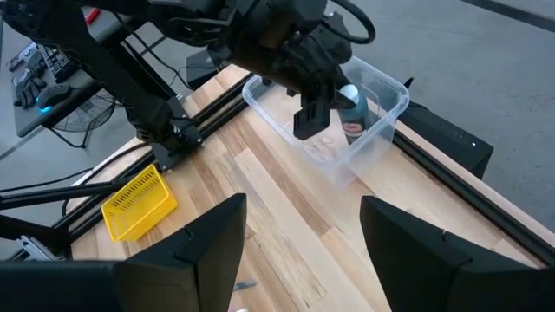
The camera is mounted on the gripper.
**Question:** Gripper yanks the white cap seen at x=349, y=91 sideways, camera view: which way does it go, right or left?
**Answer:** left

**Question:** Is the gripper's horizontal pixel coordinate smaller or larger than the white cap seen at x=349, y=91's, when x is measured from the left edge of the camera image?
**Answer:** smaller

